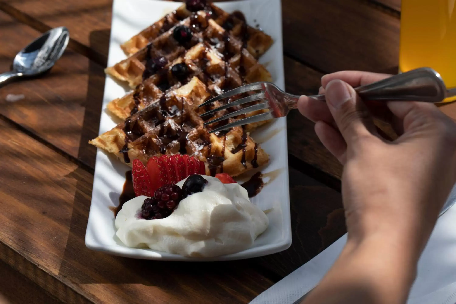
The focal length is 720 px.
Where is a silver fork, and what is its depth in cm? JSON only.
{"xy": [373, 91], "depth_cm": 45.2}
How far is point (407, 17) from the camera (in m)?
0.58
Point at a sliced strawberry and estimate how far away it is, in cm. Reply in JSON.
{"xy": [141, 179], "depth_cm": 52.8}
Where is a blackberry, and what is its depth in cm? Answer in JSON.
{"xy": [162, 202], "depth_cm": 50.2}
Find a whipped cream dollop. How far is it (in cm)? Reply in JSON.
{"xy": [196, 223], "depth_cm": 48.9}
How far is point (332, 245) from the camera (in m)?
0.53
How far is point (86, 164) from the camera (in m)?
0.58
